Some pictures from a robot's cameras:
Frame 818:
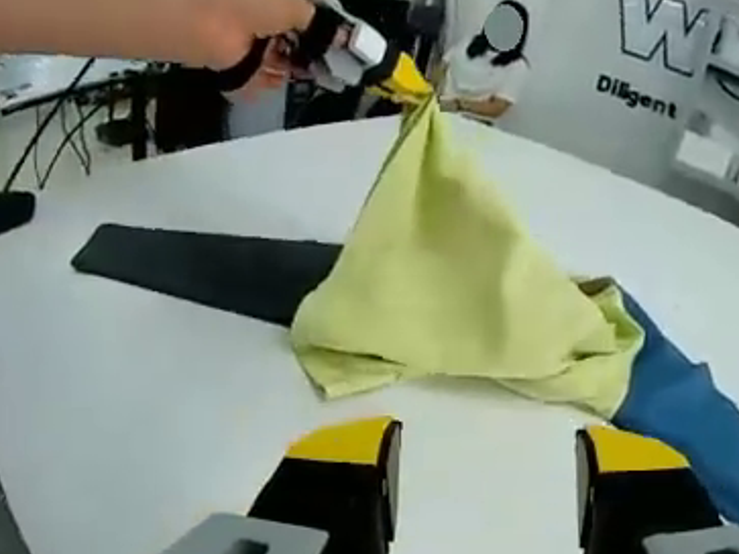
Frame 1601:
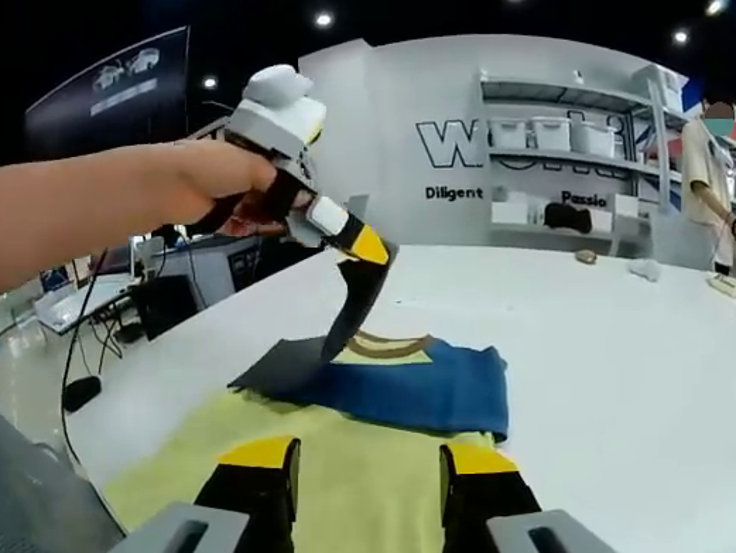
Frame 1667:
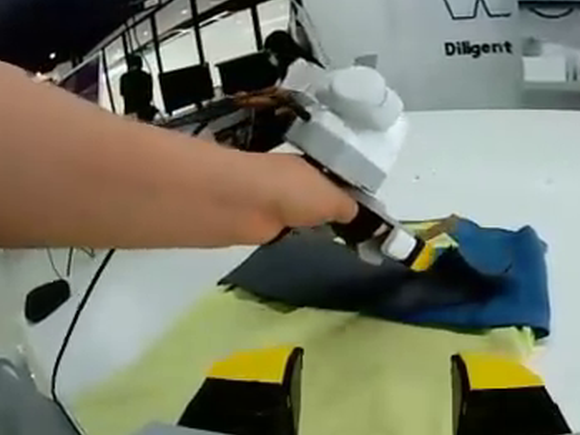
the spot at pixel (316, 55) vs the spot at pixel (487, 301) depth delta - 223 centimeters
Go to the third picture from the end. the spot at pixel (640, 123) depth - 206 centimeters
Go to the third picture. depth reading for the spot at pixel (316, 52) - 248 centimeters
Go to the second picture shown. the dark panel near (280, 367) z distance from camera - 39 centimeters
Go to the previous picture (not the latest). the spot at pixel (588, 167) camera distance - 202 centimeters
